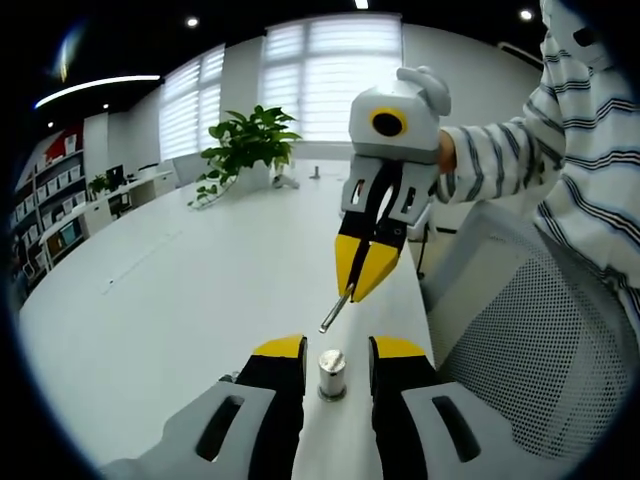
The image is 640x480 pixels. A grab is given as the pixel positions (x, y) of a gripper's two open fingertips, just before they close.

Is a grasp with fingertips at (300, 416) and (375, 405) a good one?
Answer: No

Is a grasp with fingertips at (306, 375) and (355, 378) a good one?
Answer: Yes

